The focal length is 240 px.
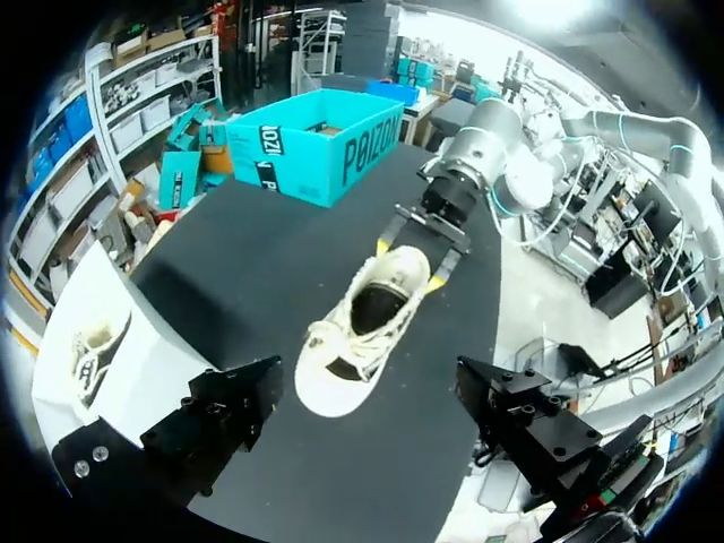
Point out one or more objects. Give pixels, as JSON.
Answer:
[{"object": "pale laced sneaker", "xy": [92, 345]}]

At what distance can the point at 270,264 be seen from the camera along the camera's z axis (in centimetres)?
37.0

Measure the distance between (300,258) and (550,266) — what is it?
215.6 cm

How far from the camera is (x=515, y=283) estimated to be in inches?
58.11

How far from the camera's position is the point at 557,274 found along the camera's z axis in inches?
64.73

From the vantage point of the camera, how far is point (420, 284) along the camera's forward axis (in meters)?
0.34

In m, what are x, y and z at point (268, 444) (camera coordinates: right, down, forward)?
(-0.123, 0.202, 0.222)

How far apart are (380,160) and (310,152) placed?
0.31m

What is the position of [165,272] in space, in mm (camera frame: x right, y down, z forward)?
(-373, -13, 320)

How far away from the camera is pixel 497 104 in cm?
31.1

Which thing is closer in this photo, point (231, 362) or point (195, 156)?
point (231, 362)

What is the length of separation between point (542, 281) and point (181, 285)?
2113 millimetres

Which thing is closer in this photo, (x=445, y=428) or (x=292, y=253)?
(x=445, y=428)

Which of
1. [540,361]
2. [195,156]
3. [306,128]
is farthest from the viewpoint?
[195,156]

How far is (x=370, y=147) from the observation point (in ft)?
1.66

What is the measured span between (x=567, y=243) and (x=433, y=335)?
1.81 metres

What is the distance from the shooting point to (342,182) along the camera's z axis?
46.2 cm

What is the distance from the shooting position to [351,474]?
0.717ft
